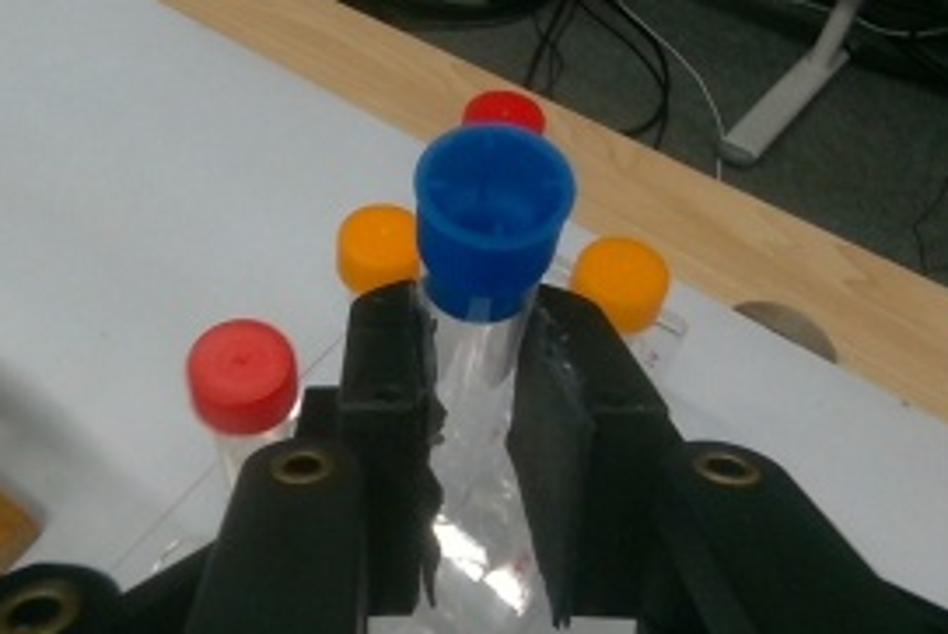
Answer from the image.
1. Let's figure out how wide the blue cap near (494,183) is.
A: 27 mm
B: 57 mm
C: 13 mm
C
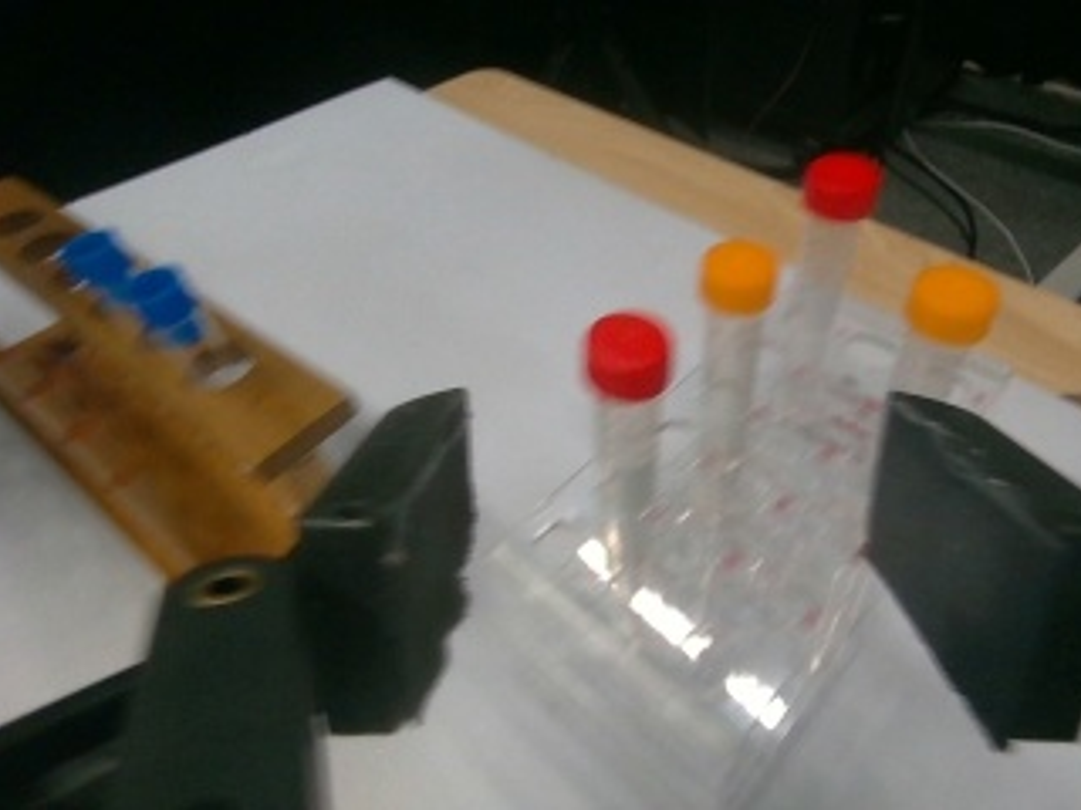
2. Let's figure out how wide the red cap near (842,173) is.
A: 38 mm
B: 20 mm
B
